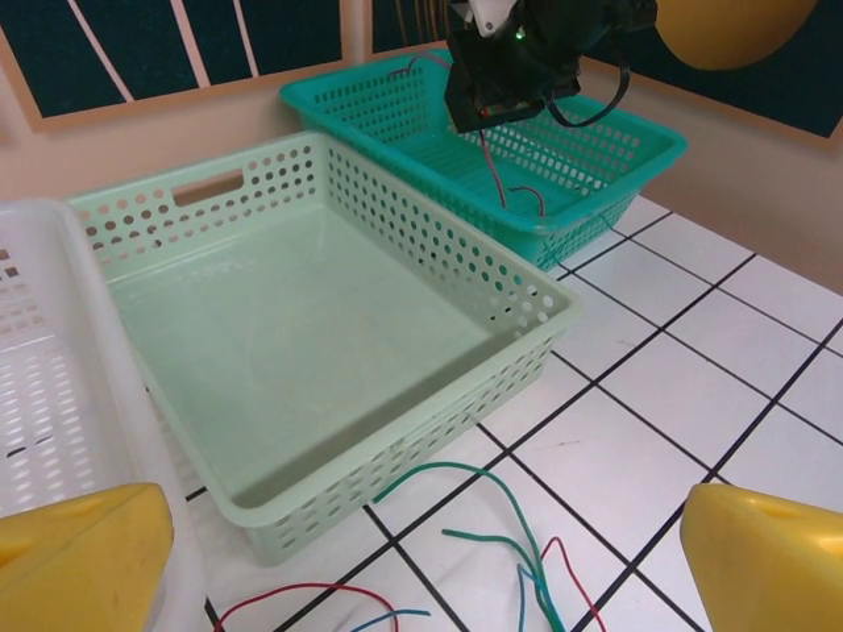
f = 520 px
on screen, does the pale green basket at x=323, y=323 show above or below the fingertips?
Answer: above
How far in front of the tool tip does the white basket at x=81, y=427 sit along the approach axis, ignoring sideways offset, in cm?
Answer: around 20.9 centimetres
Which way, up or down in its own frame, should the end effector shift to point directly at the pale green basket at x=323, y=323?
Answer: down
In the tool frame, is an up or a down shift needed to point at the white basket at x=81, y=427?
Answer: down
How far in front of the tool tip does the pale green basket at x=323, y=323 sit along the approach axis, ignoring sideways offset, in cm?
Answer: around 32.0 centimetres
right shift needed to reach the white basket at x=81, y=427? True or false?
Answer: false
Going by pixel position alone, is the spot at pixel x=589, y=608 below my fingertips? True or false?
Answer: true
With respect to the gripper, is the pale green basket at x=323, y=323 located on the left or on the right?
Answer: left
